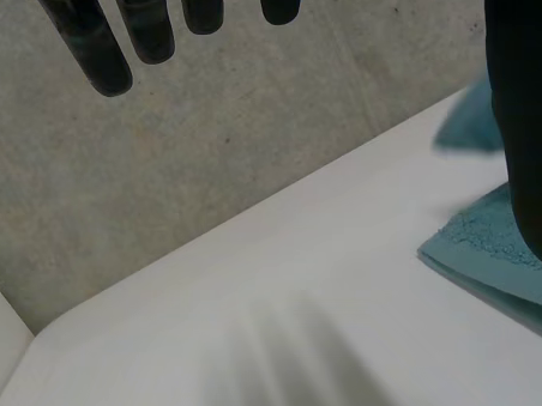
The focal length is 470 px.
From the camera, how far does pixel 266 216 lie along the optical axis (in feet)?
2.038

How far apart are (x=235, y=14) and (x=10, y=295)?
0.482 metres

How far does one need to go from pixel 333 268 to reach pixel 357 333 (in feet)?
0.345

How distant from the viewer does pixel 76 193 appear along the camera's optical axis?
2.094 ft

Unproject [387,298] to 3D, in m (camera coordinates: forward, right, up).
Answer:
(0.329, 0.083, -0.068)

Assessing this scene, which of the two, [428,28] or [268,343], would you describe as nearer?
[268,343]

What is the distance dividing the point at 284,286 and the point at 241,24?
386 mm

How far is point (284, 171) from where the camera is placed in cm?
68.9

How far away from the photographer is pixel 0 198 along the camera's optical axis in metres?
0.621

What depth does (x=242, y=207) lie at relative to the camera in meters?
0.684

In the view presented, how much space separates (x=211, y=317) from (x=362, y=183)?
247 mm

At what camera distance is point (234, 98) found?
65.6 centimetres

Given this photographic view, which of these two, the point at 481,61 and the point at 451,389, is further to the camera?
the point at 481,61

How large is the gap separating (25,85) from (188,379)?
44.5 centimetres

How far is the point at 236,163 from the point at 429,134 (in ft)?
0.876

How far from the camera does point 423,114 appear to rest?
27.28 inches

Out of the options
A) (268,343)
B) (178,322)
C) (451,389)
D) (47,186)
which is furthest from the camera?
(47,186)

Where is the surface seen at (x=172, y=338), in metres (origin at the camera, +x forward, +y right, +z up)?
(0.438, -0.091, -0.125)

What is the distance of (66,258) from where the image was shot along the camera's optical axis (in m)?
0.651

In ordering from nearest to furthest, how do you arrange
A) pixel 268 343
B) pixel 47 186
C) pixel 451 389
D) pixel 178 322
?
pixel 451 389 < pixel 268 343 < pixel 178 322 < pixel 47 186

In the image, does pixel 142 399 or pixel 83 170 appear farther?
pixel 83 170

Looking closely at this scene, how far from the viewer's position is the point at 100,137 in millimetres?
631

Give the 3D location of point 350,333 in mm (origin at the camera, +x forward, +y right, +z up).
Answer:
(315, 54, -88)
